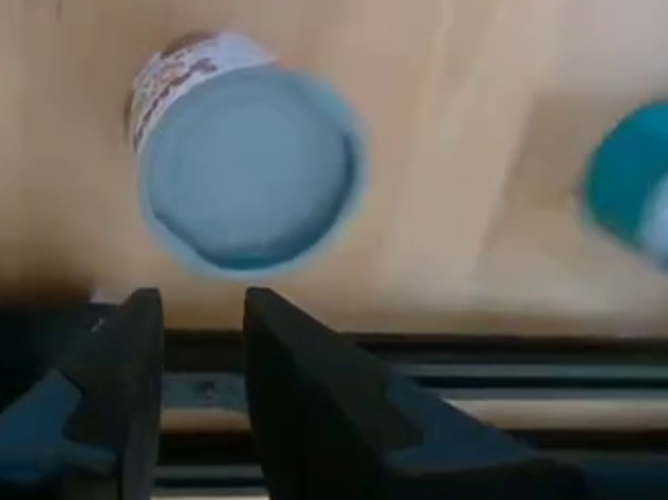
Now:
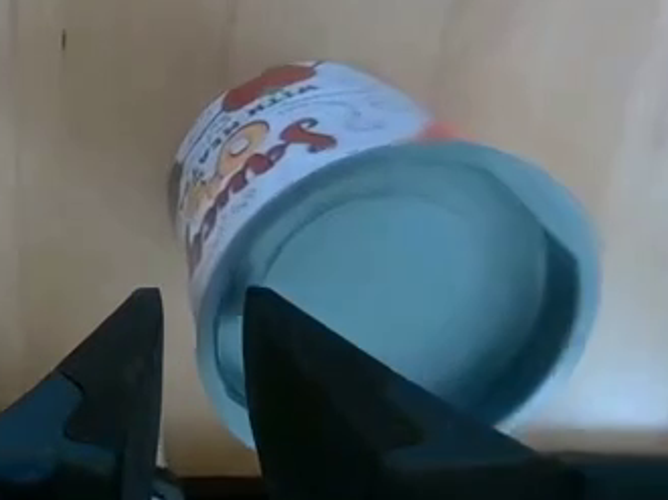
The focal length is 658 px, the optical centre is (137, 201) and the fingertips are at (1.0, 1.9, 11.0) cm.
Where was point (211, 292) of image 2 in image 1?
[144, 163]
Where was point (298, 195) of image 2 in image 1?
[195, 98]
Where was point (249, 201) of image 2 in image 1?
[167, 101]
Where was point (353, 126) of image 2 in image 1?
[230, 60]
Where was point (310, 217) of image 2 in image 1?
[202, 113]
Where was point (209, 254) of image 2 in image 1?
[142, 131]
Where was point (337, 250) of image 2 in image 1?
[225, 135]
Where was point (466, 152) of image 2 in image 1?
[288, 75]
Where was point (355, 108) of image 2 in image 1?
[234, 53]
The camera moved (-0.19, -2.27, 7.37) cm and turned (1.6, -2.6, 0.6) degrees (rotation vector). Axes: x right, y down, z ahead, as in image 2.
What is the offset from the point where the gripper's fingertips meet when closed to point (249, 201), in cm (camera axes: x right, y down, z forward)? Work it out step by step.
Same point in image 1: (167, 101)
Lens distortion: small
Without the rotation = (167, 101) rotated by (-1.6, 2.6, -0.6) degrees = (196, 119)
Shift in y = 119 − 201 = -82 px
Pixels from centre = 119 − 201 = -82 px
Depth = (focal length × move down − pixels from centre × move ahead) / shift = (658 × (-2.27) − (-82) × 7.37) / (-82) = (-1493.66 − (-604.34)) / (-82) = -889.32 / (-82) = 10.8 cm
Right of the camera = (x − centre x) × depth / focal length = (249 − 137) × 10.8 / 658 = 1.8 cm
Down from the camera = (y − centre y) × depth / focal length = (201 − 201) × 10.8 / 658 = 0.0 cm
Offset = (right, down, depth) − fingertips = (1.8, 0.0, 10.8) − (1.0, 1.9, 11.0) = (0.8, -1.9, -0.2) cm
If I closed now, would that point be between the fingertips? no
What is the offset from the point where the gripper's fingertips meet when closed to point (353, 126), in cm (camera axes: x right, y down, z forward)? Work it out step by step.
Same point in image 1: (230, 60)
Lens distortion: small
Without the rotation = (230, 60) rotated by (-1.6, 2.6, -0.6) degrees = (259, 77)
Shift in x = 259 − 353 = -94 px
Pixels from centre = 259 − 137 = 122 px
Depth = (focal length × move right − pixels from centre × move ahead) / shift = (658 × (-0.19) − 122 × 7.37) / (-94) = (-125.02 − 899.14) / (-94) = -1024.16 / (-94) = 10.9 cm
Right of the camera = (x − centre x) × depth / focal length = (353 − 137) × 10.9 / 658 = 3.6 cm
Down from the camera = (y − centre y) × depth / focal length = (126 − 201) × 10.9 / 658 = -1.2 cm
Offset = (right, down, depth) − fingertips = (3.6, -1.2, 10.9) − (1.0, 1.9, 11.0) = (2.6, -3.1, -0.1) cm
If I closed now, would that point be between the fingertips? no
